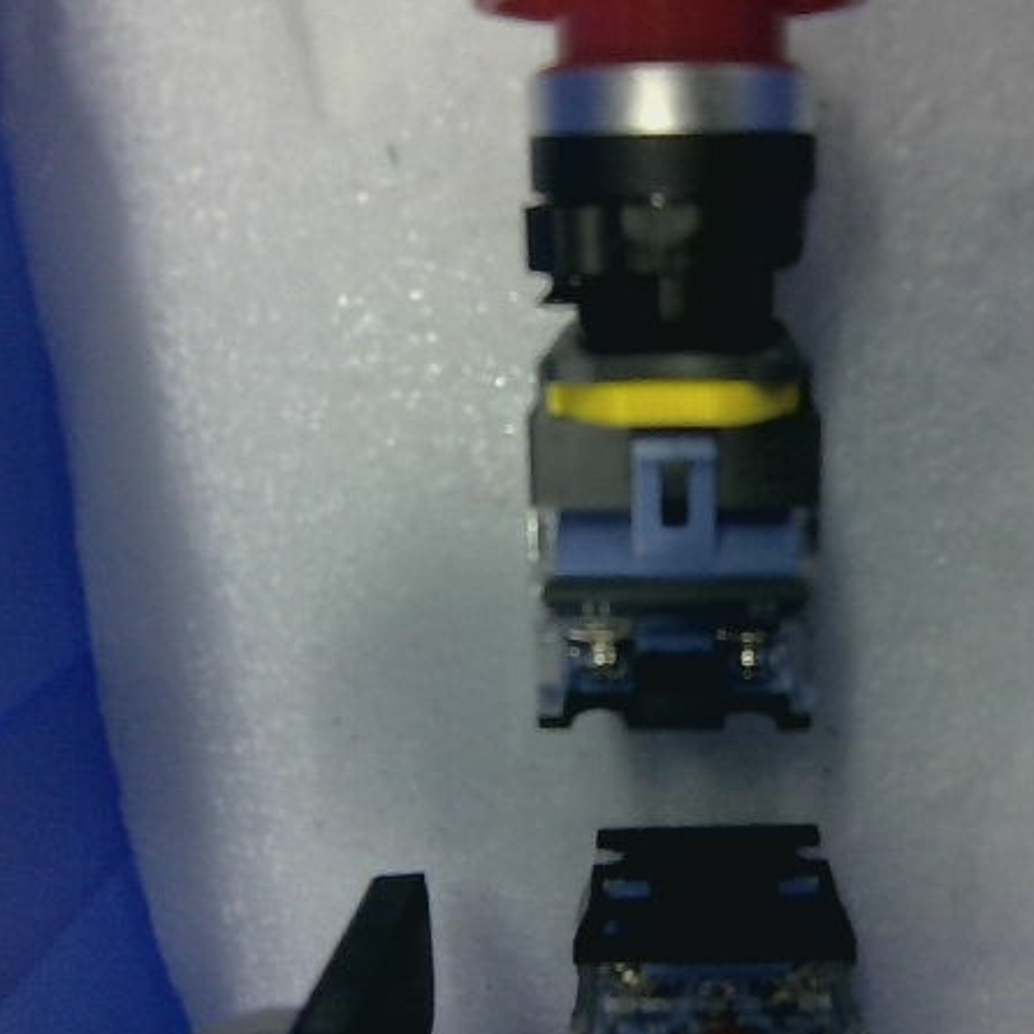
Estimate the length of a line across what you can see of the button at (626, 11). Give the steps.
True size ≈ 3.1 cm
Opposite edges: (492, 11), (812, 11)
Apparent size = 812 − 492 = 320 px
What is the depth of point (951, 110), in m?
0.127
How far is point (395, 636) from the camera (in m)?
0.145
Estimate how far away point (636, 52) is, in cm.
9.6
